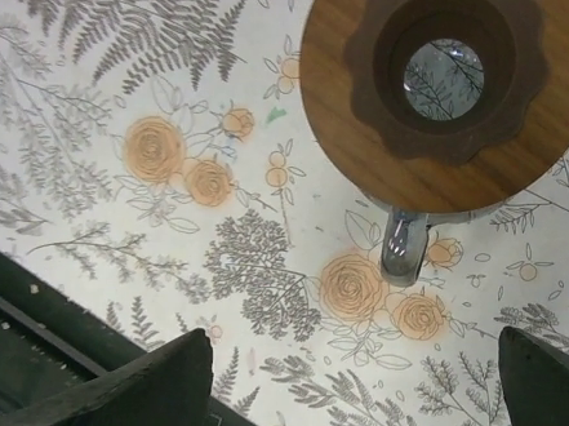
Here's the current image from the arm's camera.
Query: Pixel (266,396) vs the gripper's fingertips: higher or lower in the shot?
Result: lower
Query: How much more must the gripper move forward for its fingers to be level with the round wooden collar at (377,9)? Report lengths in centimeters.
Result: 9.6
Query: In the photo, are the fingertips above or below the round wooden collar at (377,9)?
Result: below
